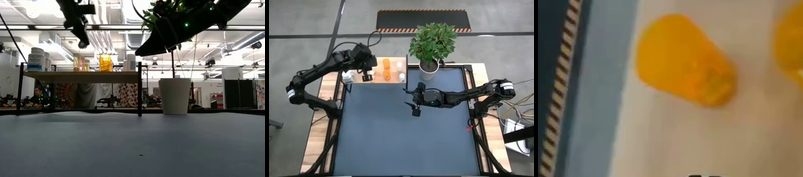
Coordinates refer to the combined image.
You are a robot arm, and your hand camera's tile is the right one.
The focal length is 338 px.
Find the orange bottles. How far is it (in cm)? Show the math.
Location: (686, 60)
Opposite edges: (676, 95), (700, 29)
Span in pixels = √((700 − 676)² + (95 − 29)²) = 70 px
Actual span ≈ 4.2 cm
Depth = focal length × actual span / span in pixels = 338 × 4.2 / 70 = 20.3 cm
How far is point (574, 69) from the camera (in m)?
1.67
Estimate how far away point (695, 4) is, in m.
0.25
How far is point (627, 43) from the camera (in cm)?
152.8
